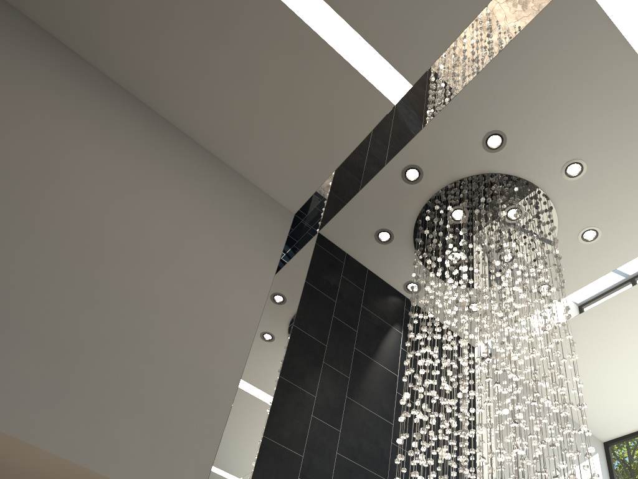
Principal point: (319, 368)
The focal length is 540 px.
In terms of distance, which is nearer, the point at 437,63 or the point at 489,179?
the point at 437,63

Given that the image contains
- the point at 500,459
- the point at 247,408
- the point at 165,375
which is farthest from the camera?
the point at 247,408

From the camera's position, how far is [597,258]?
16.7 feet

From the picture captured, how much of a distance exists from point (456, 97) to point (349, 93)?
2.73 ft

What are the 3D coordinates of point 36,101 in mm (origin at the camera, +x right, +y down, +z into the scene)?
(-2074, -1960, 3943)

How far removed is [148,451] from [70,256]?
141cm

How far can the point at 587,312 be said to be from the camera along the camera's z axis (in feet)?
18.4

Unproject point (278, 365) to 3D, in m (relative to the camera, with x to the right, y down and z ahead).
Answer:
(-0.32, -0.03, 4.29)

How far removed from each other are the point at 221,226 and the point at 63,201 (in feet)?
4.15

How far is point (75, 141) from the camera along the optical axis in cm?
400

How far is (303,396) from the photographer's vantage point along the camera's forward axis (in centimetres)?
431

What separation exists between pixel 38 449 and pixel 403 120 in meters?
3.61

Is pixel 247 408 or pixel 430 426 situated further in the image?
pixel 430 426

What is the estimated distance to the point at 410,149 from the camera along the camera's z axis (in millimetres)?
4557

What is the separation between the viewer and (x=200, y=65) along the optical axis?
4.30 m

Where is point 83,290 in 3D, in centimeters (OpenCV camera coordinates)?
(-154, -51, 353)

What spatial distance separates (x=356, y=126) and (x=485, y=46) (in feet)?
3.66

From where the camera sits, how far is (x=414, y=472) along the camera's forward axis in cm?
360

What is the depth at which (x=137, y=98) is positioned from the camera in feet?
15.1

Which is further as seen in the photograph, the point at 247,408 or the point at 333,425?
the point at 333,425

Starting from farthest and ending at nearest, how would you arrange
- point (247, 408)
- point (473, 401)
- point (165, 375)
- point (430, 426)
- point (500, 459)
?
point (473, 401)
point (430, 426)
point (247, 408)
point (165, 375)
point (500, 459)

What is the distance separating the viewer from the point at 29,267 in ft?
11.0

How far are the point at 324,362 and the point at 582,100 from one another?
2.81m
